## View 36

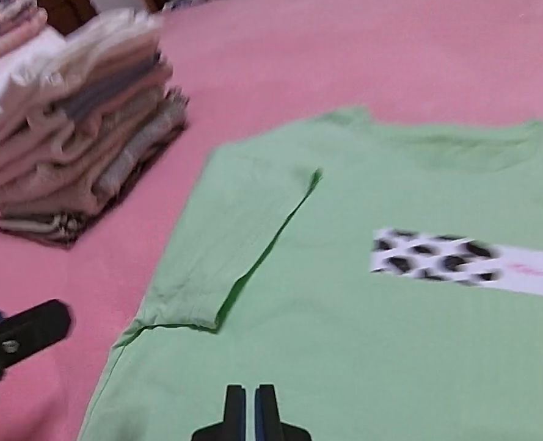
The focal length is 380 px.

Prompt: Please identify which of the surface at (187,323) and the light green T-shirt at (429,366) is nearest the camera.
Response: Out of the surface at (187,323) and the light green T-shirt at (429,366), closest to the camera is the light green T-shirt at (429,366).

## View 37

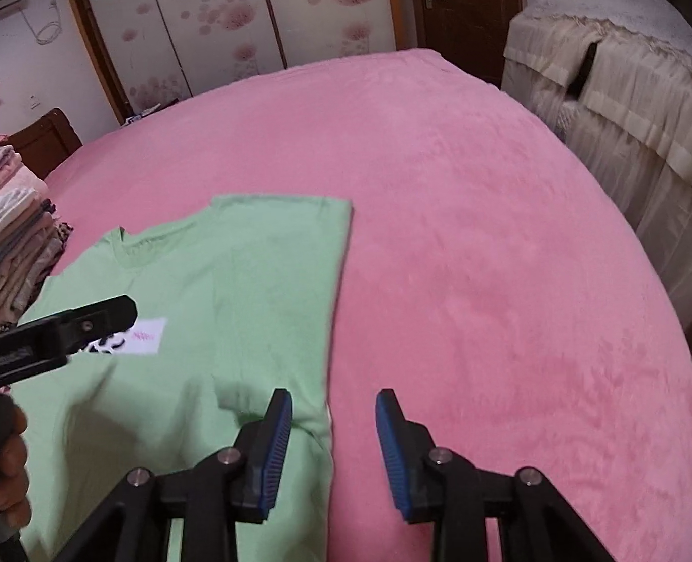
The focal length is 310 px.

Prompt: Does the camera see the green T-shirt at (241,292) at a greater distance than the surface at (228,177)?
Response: Nope

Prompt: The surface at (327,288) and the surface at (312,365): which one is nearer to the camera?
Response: Comparing the surface at (327,288) and the surface at (312,365), the smaller distance from the camera belongs to the surface at (312,365).

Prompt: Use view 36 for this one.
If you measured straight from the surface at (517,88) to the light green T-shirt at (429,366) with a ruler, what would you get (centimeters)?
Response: The segment joining the surface at (517,88) and the light green T-shirt at (429,366) has a length of 37.6 cm.

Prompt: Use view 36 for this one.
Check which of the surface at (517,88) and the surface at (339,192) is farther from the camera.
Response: Between the surface at (517,88) and the surface at (339,192), the greater distance from the camera belongs to the surface at (517,88).

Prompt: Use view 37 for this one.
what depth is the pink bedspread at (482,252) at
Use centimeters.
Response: The camera sees the pink bedspread at (482,252) at a depth of 22.9 cm.

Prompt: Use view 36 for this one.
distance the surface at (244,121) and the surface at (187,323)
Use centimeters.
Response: The surface at (244,121) and the surface at (187,323) are 27.8 cm apart.

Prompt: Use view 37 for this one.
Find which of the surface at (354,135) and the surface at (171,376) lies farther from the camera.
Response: Between the surface at (354,135) and the surface at (171,376), the more distant from the lens is the surface at (354,135).

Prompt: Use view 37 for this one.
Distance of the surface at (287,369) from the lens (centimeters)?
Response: The distance between the camera and the surface at (287,369) comes out to 18.8 cm.

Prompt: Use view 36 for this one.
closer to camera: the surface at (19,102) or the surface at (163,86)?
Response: Of the surface at (19,102) and the surface at (163,86), the camera is closer to the surface at (19,102).

